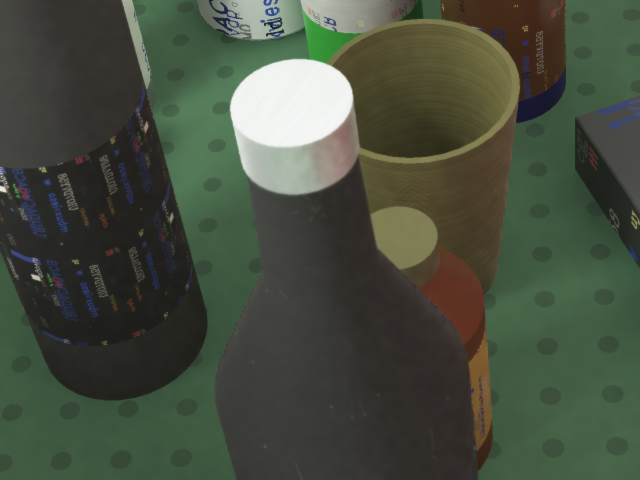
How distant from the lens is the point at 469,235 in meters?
0.691

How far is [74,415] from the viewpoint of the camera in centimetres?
72.3

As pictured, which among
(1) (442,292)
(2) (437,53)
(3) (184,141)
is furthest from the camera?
(3) (184,141)

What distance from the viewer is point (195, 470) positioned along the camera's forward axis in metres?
0.697

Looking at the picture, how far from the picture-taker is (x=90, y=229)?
0.641m

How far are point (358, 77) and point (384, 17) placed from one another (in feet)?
0.343

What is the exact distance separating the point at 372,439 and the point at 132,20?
0.392 m

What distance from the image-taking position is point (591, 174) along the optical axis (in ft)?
2.492

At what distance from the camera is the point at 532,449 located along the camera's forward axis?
68.4cm

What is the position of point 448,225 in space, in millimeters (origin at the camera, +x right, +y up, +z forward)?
(53, 6, 679)

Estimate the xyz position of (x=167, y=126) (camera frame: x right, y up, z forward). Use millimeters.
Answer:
(-77, 57, 832)

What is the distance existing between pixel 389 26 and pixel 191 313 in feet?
0.493

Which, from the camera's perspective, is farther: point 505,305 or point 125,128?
point 505,305

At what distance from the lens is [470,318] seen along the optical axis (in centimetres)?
61.5

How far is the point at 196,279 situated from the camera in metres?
0.727

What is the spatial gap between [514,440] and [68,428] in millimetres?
193

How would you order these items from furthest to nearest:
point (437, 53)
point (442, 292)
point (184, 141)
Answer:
point (184, 141), point (437, 53), point (442, 292)

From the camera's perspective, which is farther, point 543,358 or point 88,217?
point 543,358

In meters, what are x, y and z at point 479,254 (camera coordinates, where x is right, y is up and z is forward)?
(0.068, -0.006, 0.708)

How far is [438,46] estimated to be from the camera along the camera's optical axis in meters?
0.700

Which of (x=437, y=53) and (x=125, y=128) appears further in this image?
(x=437, y=53)

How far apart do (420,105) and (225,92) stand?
15.2 cm

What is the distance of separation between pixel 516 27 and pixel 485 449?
0.202 metres
